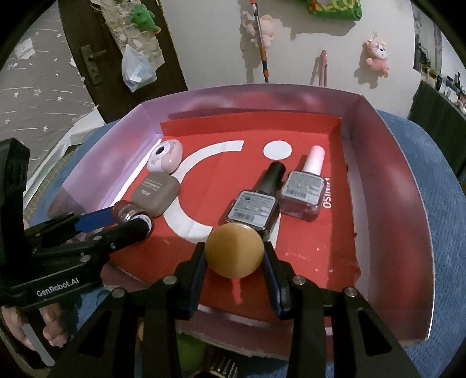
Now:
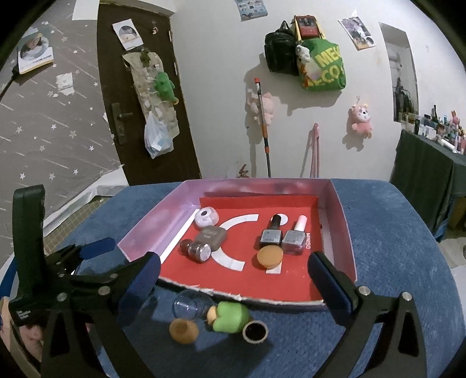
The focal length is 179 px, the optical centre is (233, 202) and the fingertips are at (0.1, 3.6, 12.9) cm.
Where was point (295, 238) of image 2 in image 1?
[305, 189]
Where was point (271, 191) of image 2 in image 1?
[267, 105]
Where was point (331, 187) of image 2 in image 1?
[366, 104]
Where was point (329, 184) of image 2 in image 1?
[360, 100]
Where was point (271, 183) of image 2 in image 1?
[269, 92]
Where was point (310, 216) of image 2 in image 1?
[329, 148]
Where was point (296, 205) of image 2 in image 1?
[306, 129]
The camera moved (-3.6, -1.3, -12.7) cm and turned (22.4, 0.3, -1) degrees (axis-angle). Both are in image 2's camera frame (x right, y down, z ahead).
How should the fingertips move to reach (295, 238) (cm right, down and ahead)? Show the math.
Same point in image 1: (305, 189)
Lens distortion: too large to triangulate
Estimated depth ≈ 25.3 cm
Right of the camera ≈ 9.2 cm
Down from the camera ≈ 5.5 cm
From the fingertips = (right, down, depth) − fingertips = (9.2, 5.5, 25.3) − (0.1, 3.6, 12.9) = (9.1, 1.9, 12.4) cm
If I closed now, would that point be between the fingertips? no
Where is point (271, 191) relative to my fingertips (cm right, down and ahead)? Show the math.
Same point in image 1: (267, 105)
Lens distortion: too large to triangulate
Estimated depth ≈ 34.9 cm
Right of the camera = (x − centre x) × depth ÷ focal length = (271 − 233) × 34.9 ÷ 179 = 7.4 cm
Down from the camera = (y − centre y) × depth ÷ focal length = (191 − 202) × 34.9 ÷ 179 = -2.1 cm
From the fingertips = (right, down, depth) − fingertips = (7.4, -2.1, 34.9) − (0.1, 3.6, 12.9) = (7.3, -5.7, 22.0) cm
If I closed now, would that point be between the fingertips? no
